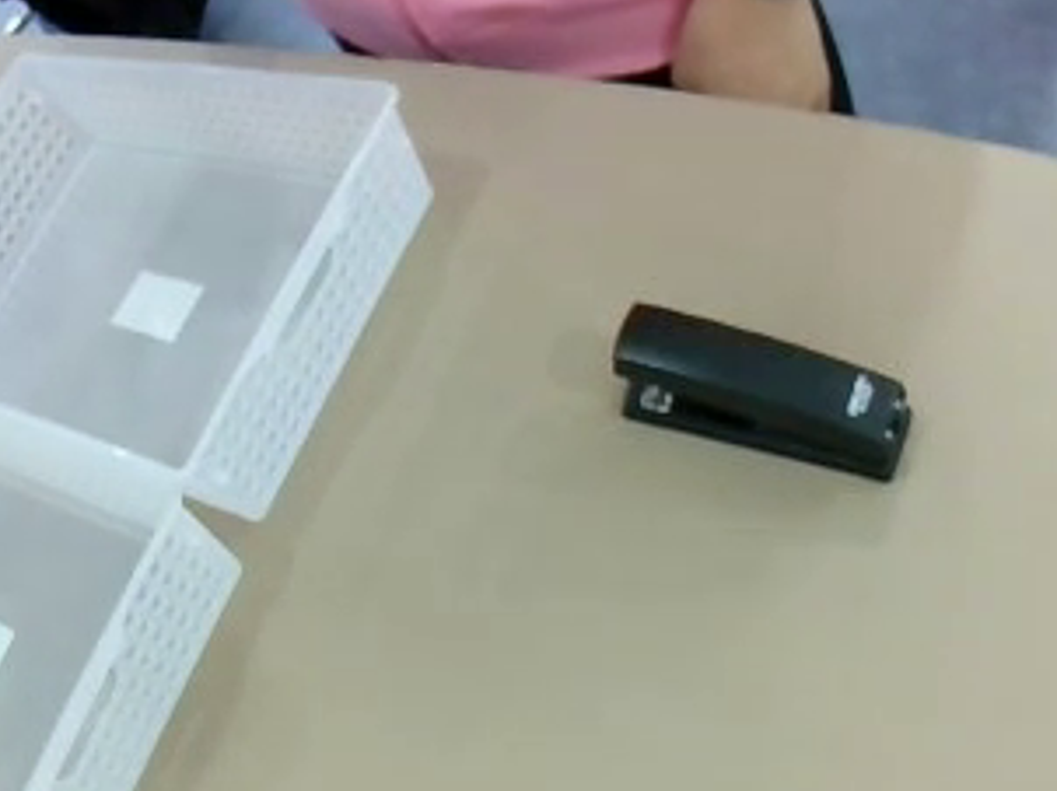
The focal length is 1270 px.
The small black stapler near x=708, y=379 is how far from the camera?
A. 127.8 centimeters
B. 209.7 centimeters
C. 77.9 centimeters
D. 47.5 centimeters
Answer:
D. 47.5 centimeters
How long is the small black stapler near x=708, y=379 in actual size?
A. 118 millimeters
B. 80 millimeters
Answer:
A. 118 millimeters
